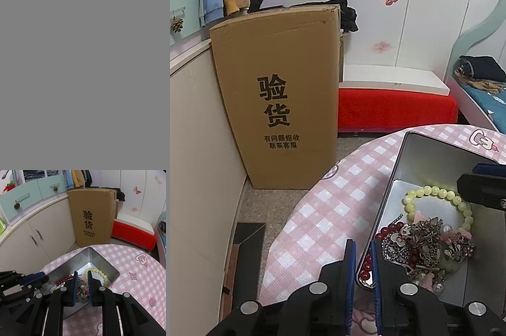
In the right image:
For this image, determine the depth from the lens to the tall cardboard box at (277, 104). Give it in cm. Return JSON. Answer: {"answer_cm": 80}
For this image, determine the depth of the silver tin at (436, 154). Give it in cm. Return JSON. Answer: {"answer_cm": 20}
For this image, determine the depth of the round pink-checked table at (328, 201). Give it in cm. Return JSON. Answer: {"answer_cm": 22}
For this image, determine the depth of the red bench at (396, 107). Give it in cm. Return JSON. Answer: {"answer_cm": 121}
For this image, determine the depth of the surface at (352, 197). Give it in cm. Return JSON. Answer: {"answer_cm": 22}
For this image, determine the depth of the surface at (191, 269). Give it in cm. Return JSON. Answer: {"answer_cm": 53}
